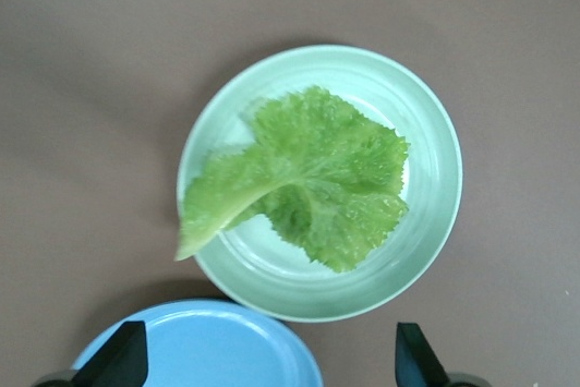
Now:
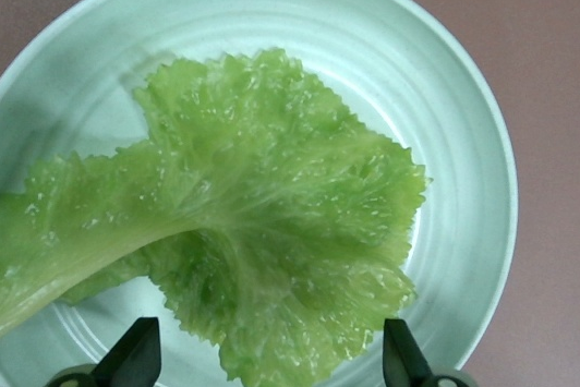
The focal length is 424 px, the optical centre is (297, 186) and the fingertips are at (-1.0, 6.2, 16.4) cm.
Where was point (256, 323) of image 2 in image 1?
[321, 229]
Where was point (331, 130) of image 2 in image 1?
[350, 124]
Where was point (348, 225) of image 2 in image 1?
[366, 175]
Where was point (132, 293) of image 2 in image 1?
[254, 224]
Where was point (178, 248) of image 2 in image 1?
[277, 196]
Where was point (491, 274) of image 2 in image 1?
[452, 193]
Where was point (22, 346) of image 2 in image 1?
[209, 252]
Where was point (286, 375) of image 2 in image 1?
[340, 256]
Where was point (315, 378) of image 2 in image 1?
[357, 260]
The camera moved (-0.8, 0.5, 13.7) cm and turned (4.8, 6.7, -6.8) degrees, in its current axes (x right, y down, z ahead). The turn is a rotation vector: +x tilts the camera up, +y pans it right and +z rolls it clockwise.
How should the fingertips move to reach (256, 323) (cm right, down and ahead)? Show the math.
Match in image 1: (321, 229)
Lens distortion: small
With the camera's turn undone = (321, 229) rotated by (-4.8, -6.7, 6.8) degrees = (264, 265)
Parallax in y = 265 − 323 = -58 px
Pixels from centre = 265 − 186 = 79 px
Depth = (focal length × move down − pixels from centre × move ahead) / parallax = (424 × 0.5 − 79 × 13.7) / (-58) = (212 − 1082.3) / (-58) = -870.3 / (-58) = 15.0 cm
Right of the camera = (x − centre x) × depth / focal length = (256 − 297) × 15.0 / 424 = -1.5 cm
Down from the camera = (y − centre y) × depth / focal length = (323 − 186) × 15.0 / 424 = 4.8 cm
Offset = (right, down, depth) − fingertips = (-1.5, 4.8, 15.0) − (-1.0, 6.2, 16.4) = (-0.5, -1.4, -1.4) cm
If I closed now, would that point be between the fingertips? maybe
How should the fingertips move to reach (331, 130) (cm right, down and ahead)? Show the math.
Match in image 1: (350, 124)
Lens distortion: small
With the camera's turn undone = (350, 124) rotated by (-4.8, -6.7, 6.8) degrees = (305, 164)
Parallax in y = 164 − 130 = 34 px
Pixels from centre = 164 − 186 = -22 px
Depth = (focal length × move down − pixels from centre × move ahead) / parallax = (424 × 0.5 − (-22) × 13.7) / 34 = (212 − (-301.4)) / 34 = 513.4 / 34 = 15.1 cm
Right of the camera = (x − centre x) × depth / focal length = (331 − 297) × 15.1 / 424 = 1.2 cm
Down from the camera = (y − centre y) × depth / focal length = (130 − 186) × 15.1 / 424 = -2.0 cm
Offset = (right, down, depth) − fingertips = (1.2, -2.0, 15.1) − (-1.0, 6.2, 16.4) = (2.2, -8.2, -1.3) cm
If I closed now, would that point be between the fingertips? no
